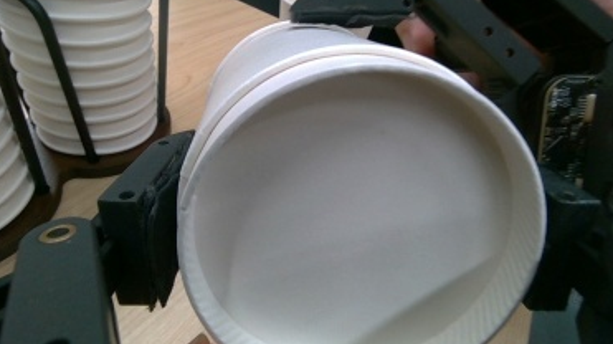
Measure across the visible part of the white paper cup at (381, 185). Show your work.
True size ≈ 7.1 cm
Edges: (182, 185), (541, 185)
Size in the image = 541 - 182 = 359 px
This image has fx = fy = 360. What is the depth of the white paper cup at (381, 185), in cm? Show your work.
Distance from the camera = focal length × true size / size in the image = 360 × 7.1 / 359 = 7.1 cm
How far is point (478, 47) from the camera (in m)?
0.109
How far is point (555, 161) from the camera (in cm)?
11.3
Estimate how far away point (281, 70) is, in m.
0.068
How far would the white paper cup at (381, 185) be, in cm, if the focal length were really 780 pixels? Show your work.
Distance from the camera = focal length × true size / size in the image = 780 × 7.1 / 359 = 15.4 cm
